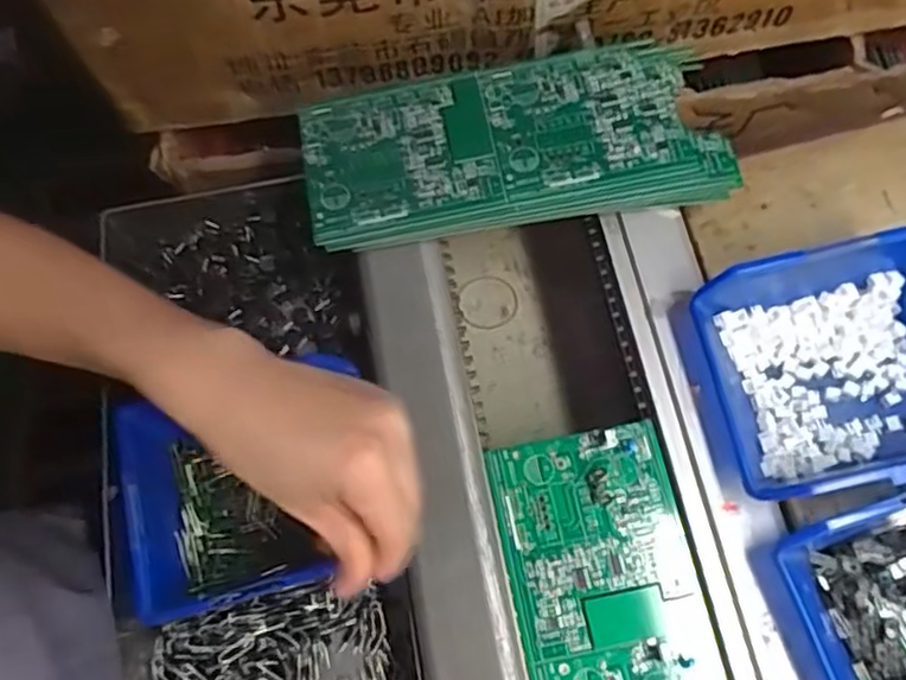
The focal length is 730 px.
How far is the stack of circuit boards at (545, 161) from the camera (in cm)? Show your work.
Opposite edges: (308, 203), (732, 146)
Physical size ≈ 25.2 cm
Size in pixels = √((732 - 308)² + (203 - 146)²) = 428 px
Depth = focal length · physical size / size in pixels = 730 · 25.2 / 428 = 43.0 cm
